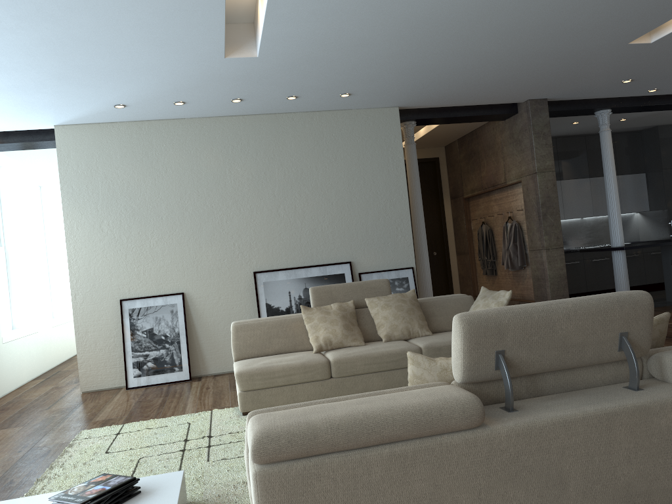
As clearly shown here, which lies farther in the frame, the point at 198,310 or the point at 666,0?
the point at 198,310

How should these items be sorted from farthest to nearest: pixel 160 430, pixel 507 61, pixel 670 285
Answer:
pixel 670 285
pixel 507 61
pixel 160 430

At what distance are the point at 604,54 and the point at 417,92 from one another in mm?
1978

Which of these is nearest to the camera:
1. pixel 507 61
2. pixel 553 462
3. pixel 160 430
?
pixel 553 462

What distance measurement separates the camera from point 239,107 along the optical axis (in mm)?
6547

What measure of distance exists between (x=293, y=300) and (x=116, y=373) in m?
2.14

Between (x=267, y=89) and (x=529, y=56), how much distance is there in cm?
267

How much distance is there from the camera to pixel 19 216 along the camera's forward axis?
8.28 metres

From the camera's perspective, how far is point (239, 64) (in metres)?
5.18

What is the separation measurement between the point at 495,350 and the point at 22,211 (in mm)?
8056

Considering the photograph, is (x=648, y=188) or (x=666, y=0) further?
(x=648, y=188)

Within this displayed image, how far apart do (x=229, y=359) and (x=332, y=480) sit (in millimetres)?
5185

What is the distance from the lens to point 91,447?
13.8 feet

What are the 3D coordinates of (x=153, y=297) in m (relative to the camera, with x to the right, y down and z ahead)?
(-2.07, 0.52, 6.61)

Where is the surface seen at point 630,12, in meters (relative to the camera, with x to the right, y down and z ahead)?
(2.49, -2.03, 4.91)

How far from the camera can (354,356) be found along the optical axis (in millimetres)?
4818

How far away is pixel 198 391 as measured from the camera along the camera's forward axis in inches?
231

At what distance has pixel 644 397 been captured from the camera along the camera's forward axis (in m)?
2.03

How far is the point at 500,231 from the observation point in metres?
8.96

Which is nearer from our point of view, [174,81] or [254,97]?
[174,81]

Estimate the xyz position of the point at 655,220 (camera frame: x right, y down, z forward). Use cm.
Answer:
(597, -59, 1087)

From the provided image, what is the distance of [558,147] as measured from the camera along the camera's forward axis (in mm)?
10648

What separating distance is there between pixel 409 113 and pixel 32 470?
19.0ft
